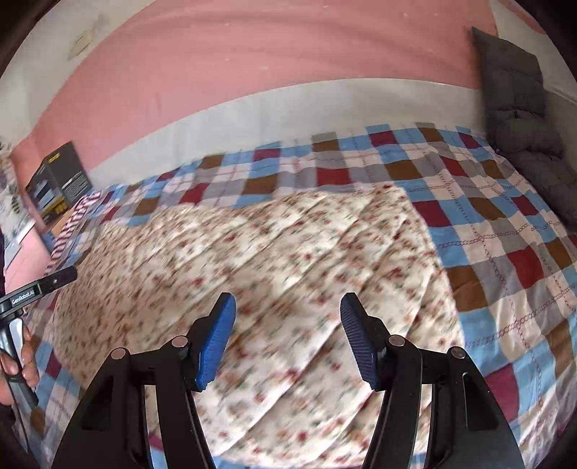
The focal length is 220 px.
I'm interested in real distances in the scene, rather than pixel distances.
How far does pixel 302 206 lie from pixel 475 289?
239 mm

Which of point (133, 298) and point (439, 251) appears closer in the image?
point (133, 298)

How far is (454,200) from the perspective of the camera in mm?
321

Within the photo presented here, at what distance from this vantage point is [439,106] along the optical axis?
45.0 centimetres

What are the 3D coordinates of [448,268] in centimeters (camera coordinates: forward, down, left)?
(23.1, 3.3, -20.9)

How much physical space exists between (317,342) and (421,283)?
9.2 cm

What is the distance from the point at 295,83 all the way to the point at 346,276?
21.42 inches

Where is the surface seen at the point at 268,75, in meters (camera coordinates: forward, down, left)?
(0.463, -0.441, 0.048)

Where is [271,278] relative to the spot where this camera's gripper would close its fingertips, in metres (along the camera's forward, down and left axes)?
(0.045, -0.009, 0.013)

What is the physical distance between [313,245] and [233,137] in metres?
0.534

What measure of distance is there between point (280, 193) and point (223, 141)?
326mm

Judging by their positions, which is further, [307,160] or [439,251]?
[307,160]

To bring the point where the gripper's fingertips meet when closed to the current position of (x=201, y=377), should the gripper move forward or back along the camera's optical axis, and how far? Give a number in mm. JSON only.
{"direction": "back", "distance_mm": 65}

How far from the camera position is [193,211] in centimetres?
25.8

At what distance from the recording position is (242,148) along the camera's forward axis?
23.78 inches

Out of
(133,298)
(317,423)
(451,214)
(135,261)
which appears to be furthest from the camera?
(451,214)

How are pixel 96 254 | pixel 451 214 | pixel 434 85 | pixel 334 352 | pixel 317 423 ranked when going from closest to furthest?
pixel 317 423, pixel 334 352, pixel 96 254, pixel 451 214, pixel 434 85

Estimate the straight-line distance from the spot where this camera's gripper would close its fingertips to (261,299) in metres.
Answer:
0.038

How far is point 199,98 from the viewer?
50.5cm

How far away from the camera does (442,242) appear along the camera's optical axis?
26.4 cm

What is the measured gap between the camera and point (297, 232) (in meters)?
0.201

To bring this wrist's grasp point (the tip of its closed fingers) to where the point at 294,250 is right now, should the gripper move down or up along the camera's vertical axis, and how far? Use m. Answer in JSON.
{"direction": "up", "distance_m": 0.030}

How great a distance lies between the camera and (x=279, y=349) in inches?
5.26

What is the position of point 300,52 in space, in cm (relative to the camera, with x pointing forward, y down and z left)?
(41.3, -48.8, -3.5)

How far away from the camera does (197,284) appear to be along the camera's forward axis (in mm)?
174

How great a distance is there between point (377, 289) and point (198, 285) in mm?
143

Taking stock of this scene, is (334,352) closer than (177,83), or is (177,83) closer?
(334,352)
